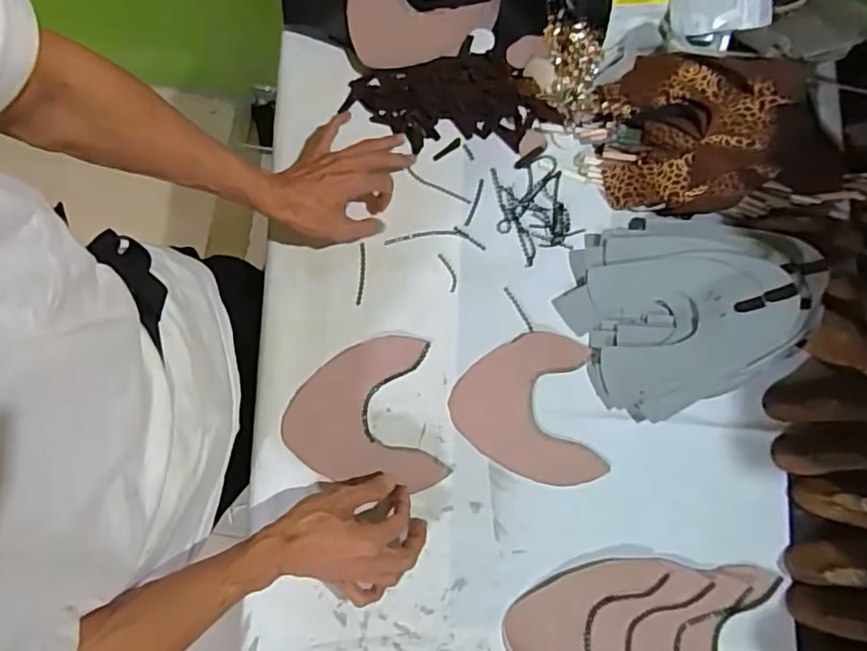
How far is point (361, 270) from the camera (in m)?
0.66
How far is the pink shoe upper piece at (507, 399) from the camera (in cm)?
64.0
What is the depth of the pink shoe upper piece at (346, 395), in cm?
63.3
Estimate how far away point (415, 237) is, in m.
0.67
